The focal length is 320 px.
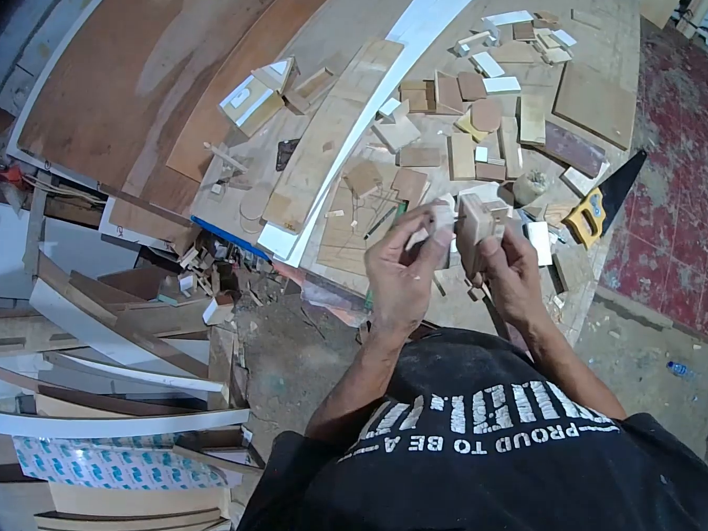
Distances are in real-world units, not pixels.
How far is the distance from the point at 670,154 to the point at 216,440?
9.661 ft

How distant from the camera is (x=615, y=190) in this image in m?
0.622

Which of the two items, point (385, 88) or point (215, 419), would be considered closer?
point (385, 88)

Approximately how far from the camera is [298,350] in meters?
1.555

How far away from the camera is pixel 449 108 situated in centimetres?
74.4

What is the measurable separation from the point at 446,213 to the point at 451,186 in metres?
0.463

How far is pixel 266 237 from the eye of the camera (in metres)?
0.803

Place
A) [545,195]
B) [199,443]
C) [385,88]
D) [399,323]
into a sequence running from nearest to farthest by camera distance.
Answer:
[399,323], [545,195], [385,88], [199,443]

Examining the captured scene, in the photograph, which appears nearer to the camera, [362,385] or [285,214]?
[362,385]

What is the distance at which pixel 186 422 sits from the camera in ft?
4.406

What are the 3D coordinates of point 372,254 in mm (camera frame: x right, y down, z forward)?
(19, -11, 328)

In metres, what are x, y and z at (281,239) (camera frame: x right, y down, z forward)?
(-0.181, -0.063, 0.790)

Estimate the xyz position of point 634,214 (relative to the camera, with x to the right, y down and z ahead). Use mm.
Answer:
(1328, -274, 1109)

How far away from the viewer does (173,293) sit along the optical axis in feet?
4.892

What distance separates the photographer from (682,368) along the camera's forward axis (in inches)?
39.64

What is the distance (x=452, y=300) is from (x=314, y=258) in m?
0.345

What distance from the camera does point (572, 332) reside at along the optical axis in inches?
24.87

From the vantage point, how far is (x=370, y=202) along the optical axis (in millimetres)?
769

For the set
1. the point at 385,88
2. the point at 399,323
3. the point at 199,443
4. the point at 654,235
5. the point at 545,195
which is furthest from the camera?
the point at 199,443

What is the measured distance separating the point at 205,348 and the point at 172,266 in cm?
51.8

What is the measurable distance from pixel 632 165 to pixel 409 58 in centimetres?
71.0

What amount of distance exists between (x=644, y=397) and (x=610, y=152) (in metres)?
1.435

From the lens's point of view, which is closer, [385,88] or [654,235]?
[385,88]
